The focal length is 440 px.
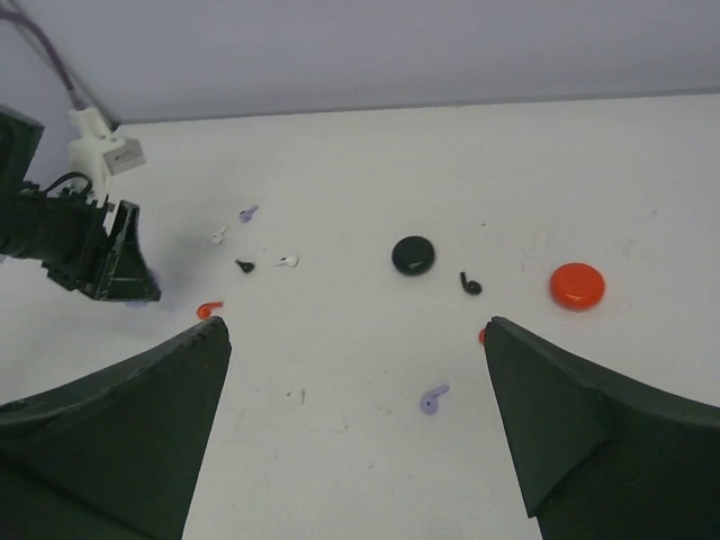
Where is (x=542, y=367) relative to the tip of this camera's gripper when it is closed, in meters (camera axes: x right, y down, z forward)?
(0.044, 0.005, -0.046)

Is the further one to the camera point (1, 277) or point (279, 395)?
point (1, 277)

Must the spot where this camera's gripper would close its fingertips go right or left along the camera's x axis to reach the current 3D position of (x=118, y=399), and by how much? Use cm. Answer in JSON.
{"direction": "left", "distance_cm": 4.4}

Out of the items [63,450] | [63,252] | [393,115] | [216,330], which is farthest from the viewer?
[393,115]

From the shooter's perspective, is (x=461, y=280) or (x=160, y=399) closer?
(x=160, y=399)

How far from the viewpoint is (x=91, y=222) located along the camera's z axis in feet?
1.326

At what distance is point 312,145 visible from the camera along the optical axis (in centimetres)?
67.9

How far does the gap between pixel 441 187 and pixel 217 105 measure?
496mm

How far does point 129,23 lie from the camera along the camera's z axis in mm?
718

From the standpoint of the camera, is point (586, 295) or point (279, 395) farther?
point (279, 395)

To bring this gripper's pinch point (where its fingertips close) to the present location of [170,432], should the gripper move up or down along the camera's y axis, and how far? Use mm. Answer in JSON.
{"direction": "down", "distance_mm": 20}

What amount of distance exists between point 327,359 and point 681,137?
1.576 feet

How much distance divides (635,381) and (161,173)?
2.588 ft

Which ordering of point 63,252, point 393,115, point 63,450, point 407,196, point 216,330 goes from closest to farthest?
point 63,450, point 216,330, point 63,252, point 407,196, point 393,115

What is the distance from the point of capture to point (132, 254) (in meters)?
0.439

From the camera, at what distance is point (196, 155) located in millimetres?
749

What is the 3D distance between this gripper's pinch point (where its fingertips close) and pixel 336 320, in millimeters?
336

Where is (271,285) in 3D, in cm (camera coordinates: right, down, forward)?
(-11.0, 1.5, 53.4)

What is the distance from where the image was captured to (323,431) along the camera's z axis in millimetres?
413

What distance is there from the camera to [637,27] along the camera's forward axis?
0.527 m

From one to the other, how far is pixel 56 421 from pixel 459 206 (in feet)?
1.661

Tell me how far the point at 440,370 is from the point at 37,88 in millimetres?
901

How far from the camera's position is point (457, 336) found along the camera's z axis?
434 millimetres

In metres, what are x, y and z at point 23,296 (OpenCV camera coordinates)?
(-0.504, 0.035, 0.644)

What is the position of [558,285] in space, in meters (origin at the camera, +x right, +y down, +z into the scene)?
(0.190, 0.012, 0.421)

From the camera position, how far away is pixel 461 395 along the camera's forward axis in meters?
0.400

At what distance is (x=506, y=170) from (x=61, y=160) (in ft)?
2.801
